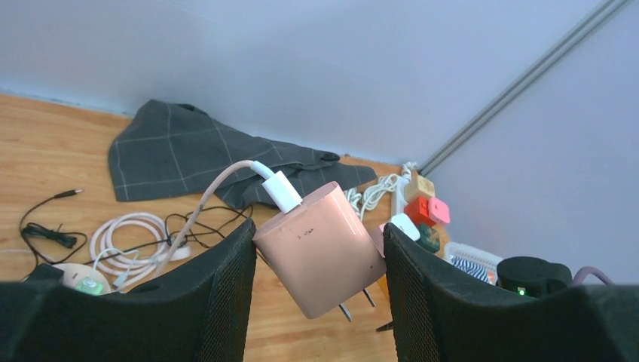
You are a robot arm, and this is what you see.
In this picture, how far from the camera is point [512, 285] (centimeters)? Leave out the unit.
34.8

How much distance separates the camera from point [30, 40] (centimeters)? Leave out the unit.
49.7

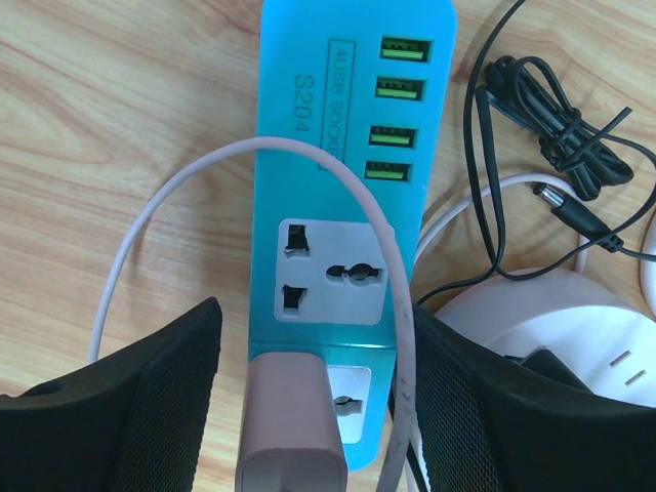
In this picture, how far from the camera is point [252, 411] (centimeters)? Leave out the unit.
11.4

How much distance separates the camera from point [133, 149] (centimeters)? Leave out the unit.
14.3

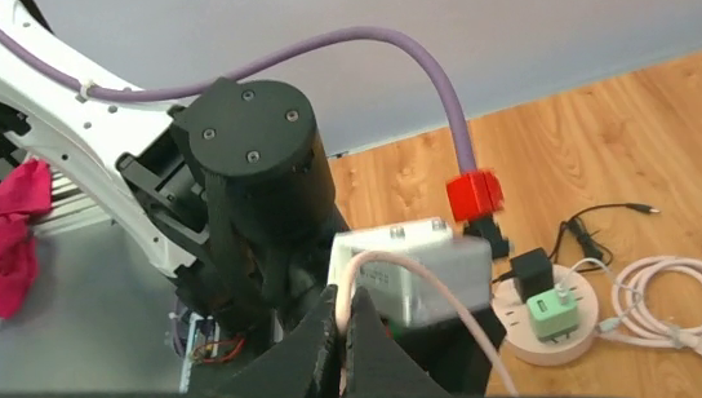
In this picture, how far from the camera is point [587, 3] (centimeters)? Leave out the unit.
73.9

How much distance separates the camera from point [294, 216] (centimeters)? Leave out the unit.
26.1

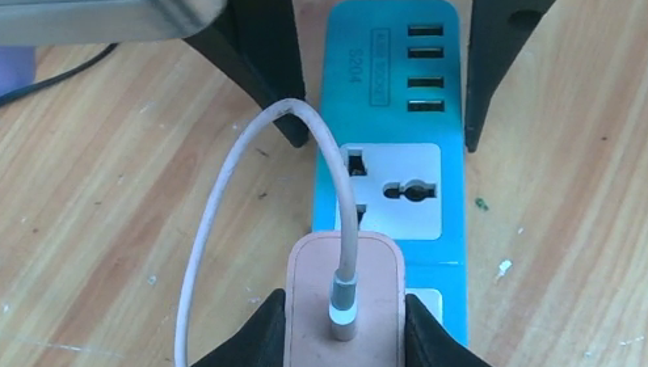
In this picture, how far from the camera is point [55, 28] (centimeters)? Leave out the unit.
7.8

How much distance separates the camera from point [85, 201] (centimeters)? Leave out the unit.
23.0

